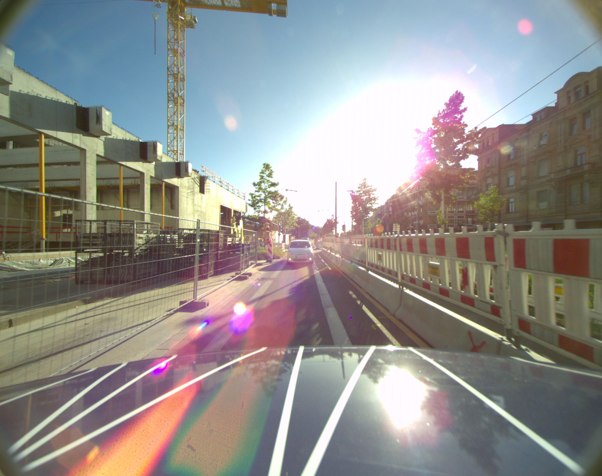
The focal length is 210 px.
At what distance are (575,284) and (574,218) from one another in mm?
36208

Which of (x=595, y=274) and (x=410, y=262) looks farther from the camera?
(x=410, y=262)

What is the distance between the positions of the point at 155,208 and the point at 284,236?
16516 millimetres

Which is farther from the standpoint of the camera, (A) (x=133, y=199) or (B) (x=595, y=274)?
(A) (x=133, y=199)

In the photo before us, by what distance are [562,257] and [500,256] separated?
3.15 m

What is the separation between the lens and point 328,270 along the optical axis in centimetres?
1084

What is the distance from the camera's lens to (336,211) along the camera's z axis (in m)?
31.2

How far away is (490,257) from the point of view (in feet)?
6.89

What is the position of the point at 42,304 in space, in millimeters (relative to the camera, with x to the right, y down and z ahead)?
(-5943, 1454, 4835)

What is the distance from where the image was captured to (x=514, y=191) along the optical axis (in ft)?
99.5

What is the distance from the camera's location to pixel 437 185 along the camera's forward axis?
702 centimetres

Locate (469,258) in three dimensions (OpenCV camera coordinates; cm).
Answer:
(191, 21, 241)

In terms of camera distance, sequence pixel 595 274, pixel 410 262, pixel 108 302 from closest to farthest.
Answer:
pixel 595 274, pixel 410 262, pixel 108 302

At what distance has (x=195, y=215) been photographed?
19577 mm

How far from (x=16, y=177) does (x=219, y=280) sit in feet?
84.0

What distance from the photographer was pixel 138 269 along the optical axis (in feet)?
21.6

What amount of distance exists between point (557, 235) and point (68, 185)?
5514 centimetres

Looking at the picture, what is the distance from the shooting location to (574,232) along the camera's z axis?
2377 centimetres

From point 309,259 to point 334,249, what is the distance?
1.75 metres

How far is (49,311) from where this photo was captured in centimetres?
444

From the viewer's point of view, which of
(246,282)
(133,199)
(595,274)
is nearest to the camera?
(595,274)

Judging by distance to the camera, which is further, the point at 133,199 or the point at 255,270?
the point at 133,199

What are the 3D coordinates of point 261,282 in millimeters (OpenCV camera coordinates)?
(-1595, 1670, 8314)
